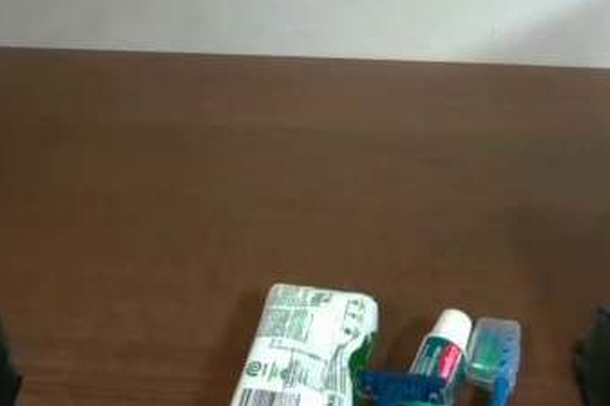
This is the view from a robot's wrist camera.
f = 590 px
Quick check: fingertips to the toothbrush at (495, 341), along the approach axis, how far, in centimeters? Approximately 14.3cm
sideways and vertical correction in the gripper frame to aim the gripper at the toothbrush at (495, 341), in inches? Right by 3.8in, down by 5.7in
